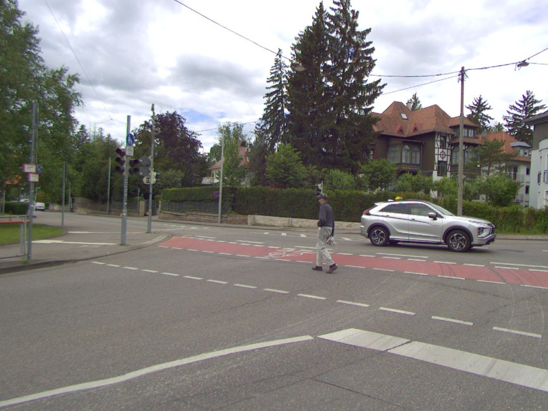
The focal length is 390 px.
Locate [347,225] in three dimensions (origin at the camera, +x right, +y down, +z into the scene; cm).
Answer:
(279, 72, 1461)

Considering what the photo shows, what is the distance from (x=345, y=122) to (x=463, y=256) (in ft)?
108

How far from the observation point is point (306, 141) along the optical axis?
1646 inches

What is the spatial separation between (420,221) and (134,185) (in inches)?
1762

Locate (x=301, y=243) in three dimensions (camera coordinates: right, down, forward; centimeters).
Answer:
(98, 127, 1351)

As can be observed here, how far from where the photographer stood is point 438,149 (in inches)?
1987

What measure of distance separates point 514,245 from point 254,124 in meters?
52.0

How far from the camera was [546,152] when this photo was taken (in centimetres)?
3304

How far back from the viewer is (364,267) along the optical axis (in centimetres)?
856

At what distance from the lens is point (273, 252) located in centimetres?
1090

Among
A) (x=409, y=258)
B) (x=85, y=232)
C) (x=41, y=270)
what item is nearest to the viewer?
(x=41, y=270)

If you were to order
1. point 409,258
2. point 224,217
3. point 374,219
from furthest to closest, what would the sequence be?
point 224,217, point 374,219, point 409,258

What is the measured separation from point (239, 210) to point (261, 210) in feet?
8.11

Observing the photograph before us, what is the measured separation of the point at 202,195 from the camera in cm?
3708

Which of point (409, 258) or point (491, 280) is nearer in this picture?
point (491, 280)

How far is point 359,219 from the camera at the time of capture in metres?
14.3

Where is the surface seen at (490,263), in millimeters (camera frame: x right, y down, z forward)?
(5223, 1343, 9196)

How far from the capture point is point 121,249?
1162cm

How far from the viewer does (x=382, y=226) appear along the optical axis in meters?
13.8

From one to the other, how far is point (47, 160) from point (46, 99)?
3491 mm

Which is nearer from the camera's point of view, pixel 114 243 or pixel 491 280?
pixel 491 280

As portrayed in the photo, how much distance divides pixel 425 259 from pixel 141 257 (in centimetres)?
733

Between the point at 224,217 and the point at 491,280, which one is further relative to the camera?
the point at 224,217
